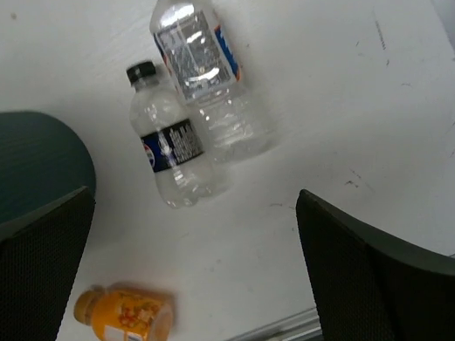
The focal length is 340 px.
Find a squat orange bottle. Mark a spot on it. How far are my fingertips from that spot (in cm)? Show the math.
Where the fingertips would meet: at (193, 194), depth ≈ 14.9 cm
Squat orange bottle: at (131, 320), depth ≈ 38.9 cm
Ahead = object depth - fingertip depth = 38.9 - 14.9 = 24.0 cm
Right of the fingertips ≈ -8.2 cm
Down from the fingertips ≈ 17.2 cm
Straight-line distance = √(ahead² + right² + down²) = √(24.0² + (-8.2)² + 17.2²) = 30.6 cm
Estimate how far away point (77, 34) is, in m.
0.38
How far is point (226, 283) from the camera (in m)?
0.43
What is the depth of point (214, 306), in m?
0.44
